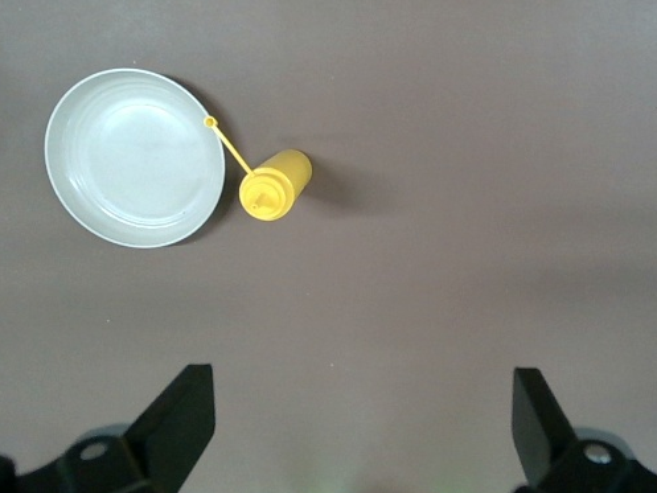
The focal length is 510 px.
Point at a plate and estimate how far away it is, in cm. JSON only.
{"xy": [135, 163], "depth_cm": 57.7}
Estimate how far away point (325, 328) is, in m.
0.624
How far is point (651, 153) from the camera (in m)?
0.579
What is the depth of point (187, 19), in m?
0.552
